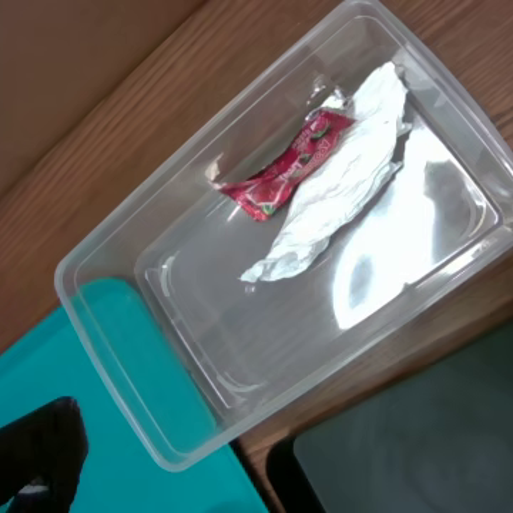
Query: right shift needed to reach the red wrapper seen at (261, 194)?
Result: no
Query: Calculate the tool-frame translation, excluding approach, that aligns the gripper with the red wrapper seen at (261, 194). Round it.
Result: left 4 centimetres; down 5 centimetres
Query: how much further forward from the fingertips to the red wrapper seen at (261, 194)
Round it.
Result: 31 centimetres
